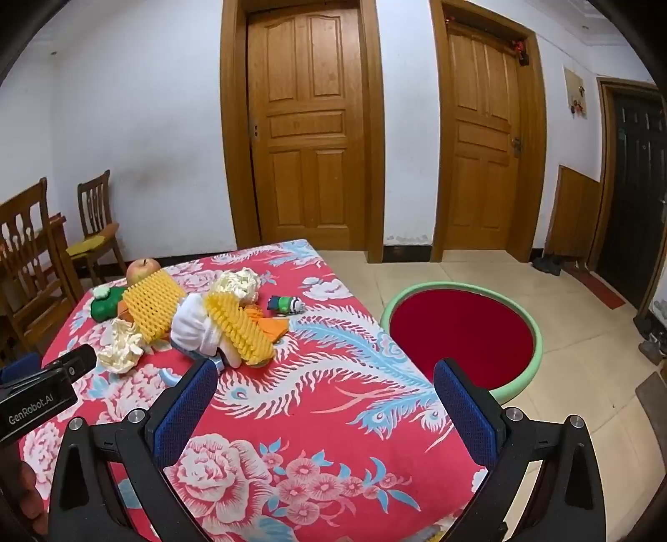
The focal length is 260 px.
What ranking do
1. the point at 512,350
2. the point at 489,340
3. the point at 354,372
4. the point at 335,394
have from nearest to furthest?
the point at 335,394, the point at 354,372, the point at 512,350, the point at 489,340

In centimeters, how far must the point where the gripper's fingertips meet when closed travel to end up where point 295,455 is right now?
10.6

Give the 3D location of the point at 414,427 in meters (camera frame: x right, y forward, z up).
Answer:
(0.071, 0.181, -0.117)

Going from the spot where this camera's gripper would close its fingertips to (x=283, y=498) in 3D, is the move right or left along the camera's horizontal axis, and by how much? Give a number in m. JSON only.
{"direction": "left", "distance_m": 0.032}

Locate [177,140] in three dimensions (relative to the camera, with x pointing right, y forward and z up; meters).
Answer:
(-0.984, 1.278, 0.952)

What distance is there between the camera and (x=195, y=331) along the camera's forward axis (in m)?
0.220

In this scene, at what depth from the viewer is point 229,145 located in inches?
52.43

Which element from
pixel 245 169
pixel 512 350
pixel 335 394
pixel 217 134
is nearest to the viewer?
pixel 335 394

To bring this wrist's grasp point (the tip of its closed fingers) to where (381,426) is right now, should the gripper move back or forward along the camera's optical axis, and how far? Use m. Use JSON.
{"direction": "forward", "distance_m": 0.058}

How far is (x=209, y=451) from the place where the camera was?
16.5 centimetres

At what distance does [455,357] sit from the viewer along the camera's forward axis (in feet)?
1.540

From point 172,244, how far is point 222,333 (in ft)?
5.933

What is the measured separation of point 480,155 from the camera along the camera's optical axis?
1510 millimetres

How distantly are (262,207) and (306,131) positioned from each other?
64.7cm

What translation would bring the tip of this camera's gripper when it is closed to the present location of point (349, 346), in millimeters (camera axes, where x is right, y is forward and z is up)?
(22, 147, -30)

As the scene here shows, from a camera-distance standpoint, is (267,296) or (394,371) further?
(267,296)

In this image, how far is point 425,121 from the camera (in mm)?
1245

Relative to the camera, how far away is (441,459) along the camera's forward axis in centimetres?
15.1

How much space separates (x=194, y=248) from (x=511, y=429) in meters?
1.945

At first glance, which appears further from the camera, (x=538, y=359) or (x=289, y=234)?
(x=289, y=234)

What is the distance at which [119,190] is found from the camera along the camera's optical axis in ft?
4.566

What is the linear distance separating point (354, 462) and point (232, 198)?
1.638 m

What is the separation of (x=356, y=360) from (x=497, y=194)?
6.922ft

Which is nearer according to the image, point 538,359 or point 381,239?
point 538,359

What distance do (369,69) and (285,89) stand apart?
604 millimetres

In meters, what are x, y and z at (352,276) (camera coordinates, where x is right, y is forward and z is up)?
(0.149, 1.583, 0.056)

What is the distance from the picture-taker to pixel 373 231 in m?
1.621
